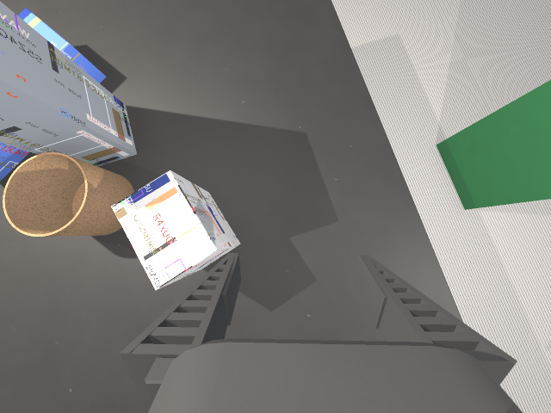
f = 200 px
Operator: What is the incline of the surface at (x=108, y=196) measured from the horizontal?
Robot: Around 90°.
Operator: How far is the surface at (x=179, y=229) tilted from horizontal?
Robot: Around 0°.
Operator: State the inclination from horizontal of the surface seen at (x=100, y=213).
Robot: Around 90°.
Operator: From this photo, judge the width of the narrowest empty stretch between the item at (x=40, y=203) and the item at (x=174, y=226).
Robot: Around 0.051 m.
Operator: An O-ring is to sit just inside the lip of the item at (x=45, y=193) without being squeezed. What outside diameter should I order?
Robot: Around 0.081 m.
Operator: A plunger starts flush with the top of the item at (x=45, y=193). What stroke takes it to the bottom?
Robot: Around 0.063 m.
